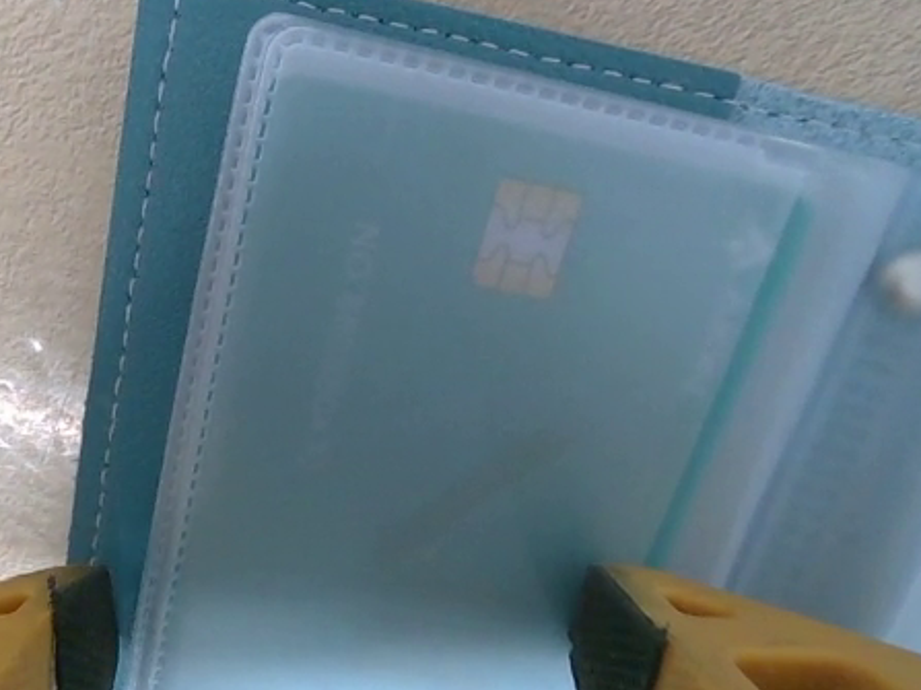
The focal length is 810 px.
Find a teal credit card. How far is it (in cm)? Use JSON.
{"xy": [481, 274], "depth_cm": 8.1}
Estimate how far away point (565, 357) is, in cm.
8.3
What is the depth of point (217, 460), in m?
0.090
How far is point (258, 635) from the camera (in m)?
0.095
